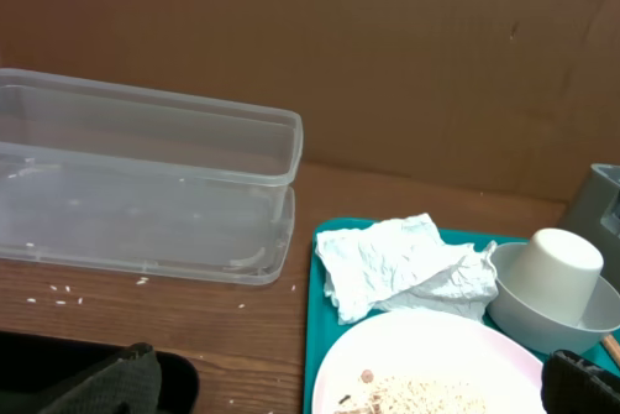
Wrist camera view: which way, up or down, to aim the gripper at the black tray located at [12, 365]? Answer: down
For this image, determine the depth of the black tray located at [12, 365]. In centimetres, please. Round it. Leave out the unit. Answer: 23
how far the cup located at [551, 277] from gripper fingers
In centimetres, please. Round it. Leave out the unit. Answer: 28
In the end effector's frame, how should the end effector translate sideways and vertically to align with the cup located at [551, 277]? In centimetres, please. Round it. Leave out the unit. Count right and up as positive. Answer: [16, -11]
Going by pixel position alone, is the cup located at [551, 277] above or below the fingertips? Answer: above
